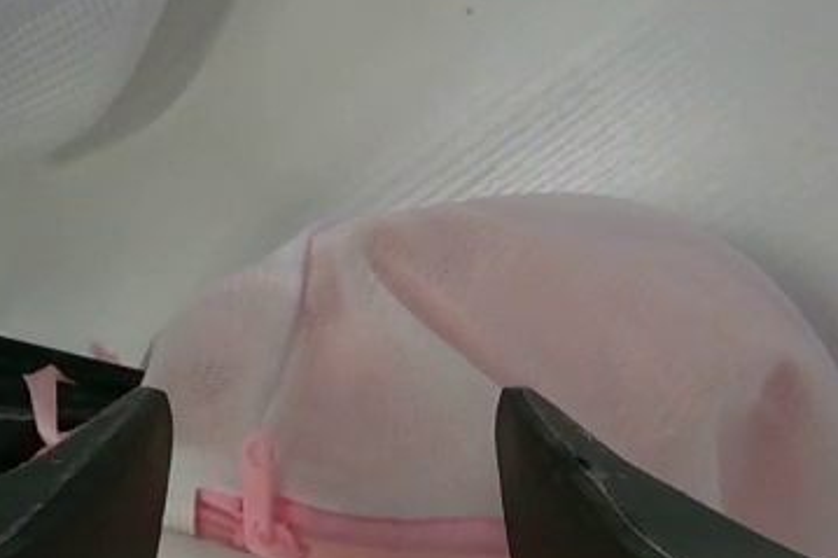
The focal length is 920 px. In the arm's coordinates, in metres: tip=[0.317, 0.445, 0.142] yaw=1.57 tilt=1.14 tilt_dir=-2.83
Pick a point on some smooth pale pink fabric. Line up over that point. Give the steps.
Smooth pale pink fabric: at (362, 353)
Going straight down, the gripper lands at: (415, 410)
Error right in the image: about -0.010 m
Error up in the image: about 0.010 m
Image right, in the arm's axes = (cos(yaw), sin(yaw)) = (cos(1.57), sin(1.57)) = (0.001, 1.000)
Image up, in the arm's axes = (-sin(yaw), cos(yaw)) = (-1.000, 0.001)
Move = error right * image right + error up * image up = -0.010 * (0.001, 1.000) + 0.010 * (-1.000, 0.001) = (-0.010, -0.010) m
New position = tip + move = (0.317, 0.445) + (-0.010, -0.010) = (0.307, 0.435) m
Distance to move = sqrt((-0.010)^2 + (-0.010)^2) = 0.014 m
Lined up before the move (within 0.02 m)? 0.014 < 0.02, so yes
